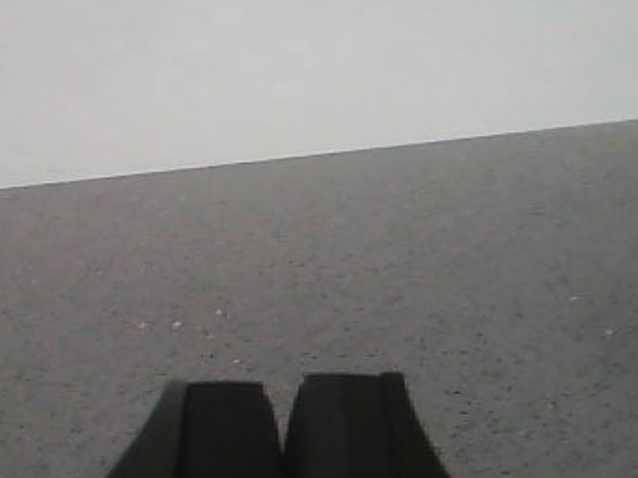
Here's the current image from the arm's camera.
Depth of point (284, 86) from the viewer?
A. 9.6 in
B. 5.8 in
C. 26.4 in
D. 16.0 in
C. 26.4 in
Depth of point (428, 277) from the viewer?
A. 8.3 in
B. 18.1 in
B. 18.1 in
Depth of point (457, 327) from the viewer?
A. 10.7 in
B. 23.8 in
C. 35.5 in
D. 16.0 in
D. 16.0 in
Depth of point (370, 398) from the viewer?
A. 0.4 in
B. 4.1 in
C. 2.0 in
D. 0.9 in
B. 4.1 in
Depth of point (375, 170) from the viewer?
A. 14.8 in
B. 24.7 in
B. 24.7 in
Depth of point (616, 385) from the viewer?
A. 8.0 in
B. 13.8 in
B. 13.8 in
